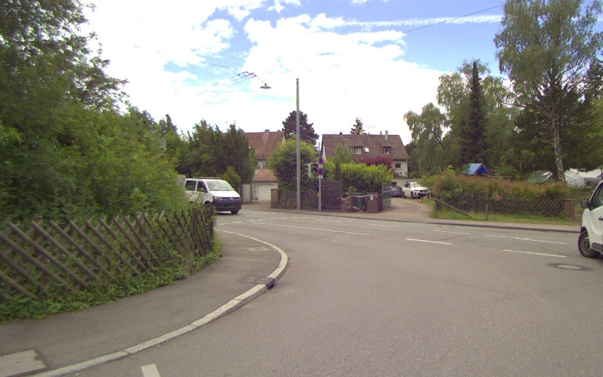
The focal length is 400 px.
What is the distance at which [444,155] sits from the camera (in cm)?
5198

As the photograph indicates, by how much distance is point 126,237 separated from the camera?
614 cm

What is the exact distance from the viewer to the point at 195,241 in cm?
788

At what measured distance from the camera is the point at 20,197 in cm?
654

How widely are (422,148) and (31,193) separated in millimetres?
49965

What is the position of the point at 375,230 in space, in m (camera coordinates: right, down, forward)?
(2.62, 1.42, 14.01)

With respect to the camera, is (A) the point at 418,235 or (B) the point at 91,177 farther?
(A) the point at 418,235

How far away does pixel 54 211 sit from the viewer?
6.55m

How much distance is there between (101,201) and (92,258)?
7.77 feet

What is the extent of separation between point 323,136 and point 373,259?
65.1 metres

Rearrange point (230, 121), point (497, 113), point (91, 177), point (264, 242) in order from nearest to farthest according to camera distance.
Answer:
point (91, 177) < point (264, 242) < point (230, 121) < point (497, 113)

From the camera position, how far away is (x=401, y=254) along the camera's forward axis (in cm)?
931

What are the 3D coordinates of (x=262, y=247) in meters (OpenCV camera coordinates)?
(-0.95, 1.41, 10.05)

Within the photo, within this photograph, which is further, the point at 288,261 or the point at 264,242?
the point at 264,242

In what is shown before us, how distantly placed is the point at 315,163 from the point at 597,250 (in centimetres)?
1791

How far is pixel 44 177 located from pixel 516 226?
17.5m

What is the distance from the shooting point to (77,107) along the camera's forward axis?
1230cm

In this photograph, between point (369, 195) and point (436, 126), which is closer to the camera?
point (369, 195)

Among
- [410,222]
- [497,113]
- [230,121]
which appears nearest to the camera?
[410,222]

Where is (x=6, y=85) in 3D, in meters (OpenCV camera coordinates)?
(-4.61, -1.55, 6.71)

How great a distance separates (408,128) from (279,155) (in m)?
29.5

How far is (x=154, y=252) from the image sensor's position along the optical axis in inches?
264

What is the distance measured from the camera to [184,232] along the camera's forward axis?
7.58 m
